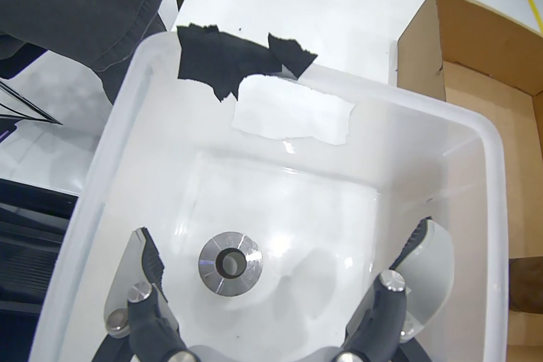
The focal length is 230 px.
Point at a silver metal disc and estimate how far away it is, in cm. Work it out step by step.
Location: (229, 260)
Endpoints: (230, 231), (230, 296)
Size in pixels = 296 − 231 = 65 px
Physical size ≈ 3.8 cm
Distance = focal length × physical size ÷ size in pixels = 230 × 3.8 ÷ 65 = 13.4 cm
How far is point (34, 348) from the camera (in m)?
0.075
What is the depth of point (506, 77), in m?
0.254
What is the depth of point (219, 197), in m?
0.195
